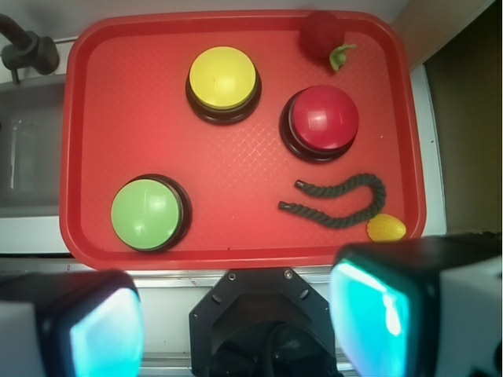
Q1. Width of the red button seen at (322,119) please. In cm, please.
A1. 7.3 centimeters

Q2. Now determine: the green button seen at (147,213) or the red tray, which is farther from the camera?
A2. the red tray

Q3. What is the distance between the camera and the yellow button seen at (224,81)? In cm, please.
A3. 26.8 centimeters

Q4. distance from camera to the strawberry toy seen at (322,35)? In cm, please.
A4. 27.2 centimeters

